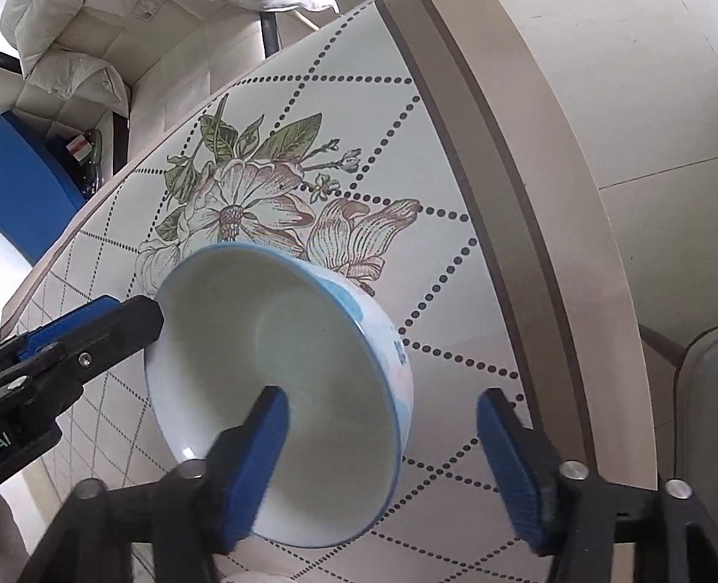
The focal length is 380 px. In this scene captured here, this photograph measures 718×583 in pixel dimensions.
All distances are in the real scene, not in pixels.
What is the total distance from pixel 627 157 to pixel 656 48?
1.122 ft

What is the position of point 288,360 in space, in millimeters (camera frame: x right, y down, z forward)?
(-35, 33, 182)

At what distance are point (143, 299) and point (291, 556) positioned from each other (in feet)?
0.651

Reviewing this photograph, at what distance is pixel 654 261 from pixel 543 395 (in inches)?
31.25

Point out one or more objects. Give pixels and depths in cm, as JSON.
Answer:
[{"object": "flowered table", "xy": [446, 137], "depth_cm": 14.6}]

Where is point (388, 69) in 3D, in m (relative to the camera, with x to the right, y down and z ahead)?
(0.012, -0.101, 0.153)

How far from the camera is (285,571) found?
21.7 cm

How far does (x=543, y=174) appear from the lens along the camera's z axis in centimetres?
13.2

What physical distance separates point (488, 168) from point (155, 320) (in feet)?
0.477

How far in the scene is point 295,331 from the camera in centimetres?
17.9

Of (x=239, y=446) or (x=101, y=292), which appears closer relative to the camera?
(x=239, y=446)

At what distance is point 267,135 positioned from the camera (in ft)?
0.601

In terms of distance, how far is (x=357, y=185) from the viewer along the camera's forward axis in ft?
0.542

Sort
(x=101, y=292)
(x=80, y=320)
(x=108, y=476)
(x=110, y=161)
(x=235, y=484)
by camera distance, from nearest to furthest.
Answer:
(x=235, y=484) → (x=80, y=320) → (x=101, y=292) → (x=108, y=476) → (x=110, y=161)

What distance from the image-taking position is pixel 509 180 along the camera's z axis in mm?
138

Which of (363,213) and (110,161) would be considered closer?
(363,213)

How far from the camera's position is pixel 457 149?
0.476ft

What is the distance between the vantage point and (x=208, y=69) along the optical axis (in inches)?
23.38
